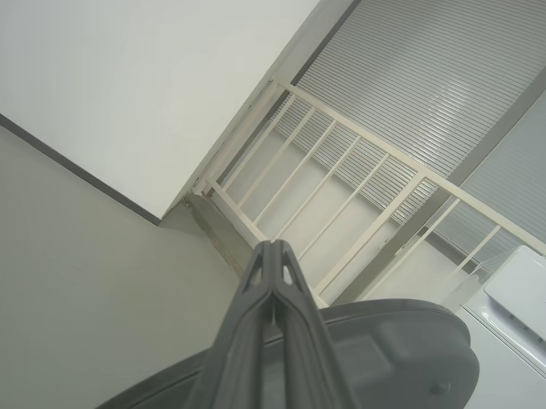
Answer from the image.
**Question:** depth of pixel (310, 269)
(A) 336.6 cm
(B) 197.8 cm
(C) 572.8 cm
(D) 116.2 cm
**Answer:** D

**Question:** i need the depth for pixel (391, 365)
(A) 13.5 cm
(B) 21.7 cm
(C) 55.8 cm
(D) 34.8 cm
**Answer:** A

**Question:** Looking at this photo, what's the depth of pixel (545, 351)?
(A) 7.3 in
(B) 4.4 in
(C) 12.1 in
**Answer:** C

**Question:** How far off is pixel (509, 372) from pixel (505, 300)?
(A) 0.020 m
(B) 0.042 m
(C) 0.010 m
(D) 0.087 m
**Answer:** D

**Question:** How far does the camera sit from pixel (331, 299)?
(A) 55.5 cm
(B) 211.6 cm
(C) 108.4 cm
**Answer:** C

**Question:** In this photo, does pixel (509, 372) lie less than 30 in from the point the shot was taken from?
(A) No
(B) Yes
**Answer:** B

